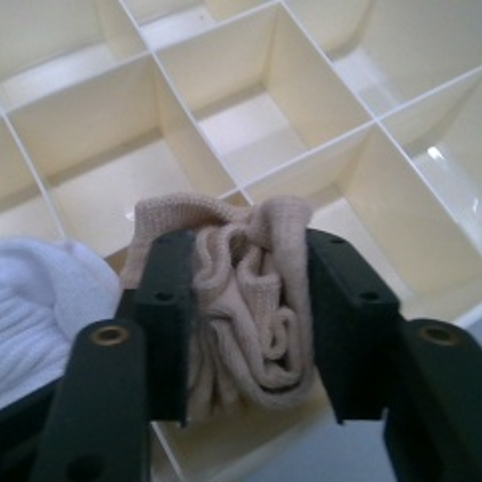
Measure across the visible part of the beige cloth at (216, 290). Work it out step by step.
Physical size ≈ 4.5 cm
Edge pixels: (214, 199), (219, 409)
Size in pixels = sqrt((219 - 214)^2 + (409 - 199)^2) = 210 px
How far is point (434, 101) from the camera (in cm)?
16.8
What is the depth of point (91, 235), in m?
0.183
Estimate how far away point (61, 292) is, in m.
0.108
